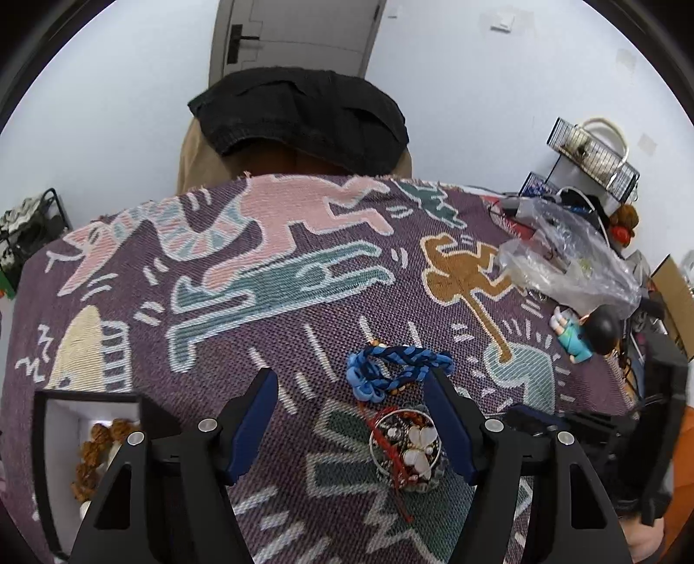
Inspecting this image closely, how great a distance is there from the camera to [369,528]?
128mm

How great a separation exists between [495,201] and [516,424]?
478mm

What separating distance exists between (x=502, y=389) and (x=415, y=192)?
31.4cm

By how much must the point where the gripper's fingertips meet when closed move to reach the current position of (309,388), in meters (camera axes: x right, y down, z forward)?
(-0.029, 0.028, 0.055)

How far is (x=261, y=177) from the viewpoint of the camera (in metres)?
0.295

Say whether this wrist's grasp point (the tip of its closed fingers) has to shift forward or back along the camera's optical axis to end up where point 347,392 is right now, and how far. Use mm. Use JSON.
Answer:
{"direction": "forward", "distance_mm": 58}

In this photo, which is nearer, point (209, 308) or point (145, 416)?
point (145, 416)

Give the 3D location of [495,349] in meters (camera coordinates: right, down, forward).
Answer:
(0.151, 0.049, 0.244)

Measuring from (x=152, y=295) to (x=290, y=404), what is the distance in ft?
0.537

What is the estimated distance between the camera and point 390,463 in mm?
152

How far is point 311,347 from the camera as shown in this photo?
0.206 m

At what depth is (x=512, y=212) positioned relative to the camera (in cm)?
45.4

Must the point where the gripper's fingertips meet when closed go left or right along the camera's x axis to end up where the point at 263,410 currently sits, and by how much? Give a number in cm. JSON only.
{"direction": "left", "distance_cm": 3.4}

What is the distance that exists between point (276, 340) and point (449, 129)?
3.614 feet

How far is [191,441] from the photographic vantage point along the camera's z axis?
0.210 ft

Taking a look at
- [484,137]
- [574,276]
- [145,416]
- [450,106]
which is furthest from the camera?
[450,106]

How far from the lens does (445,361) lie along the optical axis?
19.3 cm

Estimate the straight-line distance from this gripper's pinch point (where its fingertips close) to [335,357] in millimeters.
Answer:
76

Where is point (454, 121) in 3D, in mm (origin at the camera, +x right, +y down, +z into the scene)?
(425, -725, 837)

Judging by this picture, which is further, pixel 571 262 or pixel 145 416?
pixel 571 262

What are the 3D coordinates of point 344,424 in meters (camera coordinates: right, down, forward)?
(-0.004, 0.086, 0.174)

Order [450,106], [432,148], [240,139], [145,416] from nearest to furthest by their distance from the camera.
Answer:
[145,416], [240,139], [450,106], [432,148]

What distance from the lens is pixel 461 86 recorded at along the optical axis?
0.732 meters

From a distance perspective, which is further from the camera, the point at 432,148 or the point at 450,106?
the point at 432,148

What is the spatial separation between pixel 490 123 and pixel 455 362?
3.095 feet

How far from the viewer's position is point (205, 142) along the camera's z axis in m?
0.361

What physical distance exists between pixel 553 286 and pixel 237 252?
375mm
